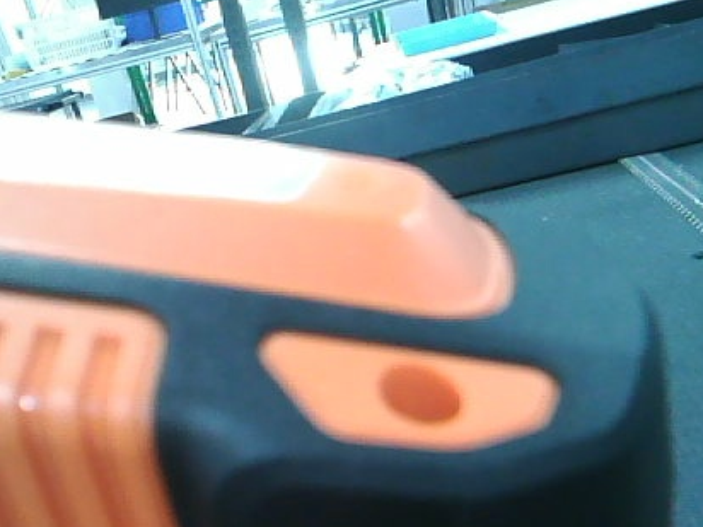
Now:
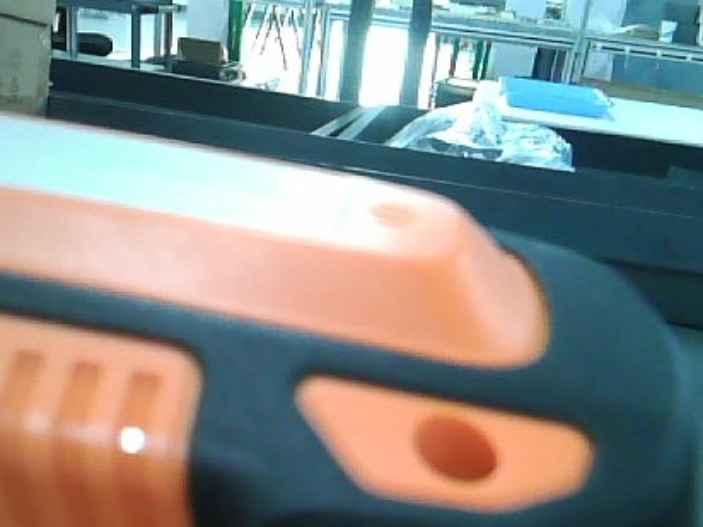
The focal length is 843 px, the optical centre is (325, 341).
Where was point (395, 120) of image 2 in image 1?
[303, 106]
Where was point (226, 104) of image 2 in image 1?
hidden
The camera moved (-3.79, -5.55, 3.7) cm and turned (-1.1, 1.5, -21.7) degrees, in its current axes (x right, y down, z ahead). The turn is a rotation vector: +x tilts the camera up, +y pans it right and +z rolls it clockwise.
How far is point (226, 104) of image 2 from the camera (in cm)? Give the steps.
Same point in image 1: hidden, so can't triangulate
Depth ≈ 156.0 cm
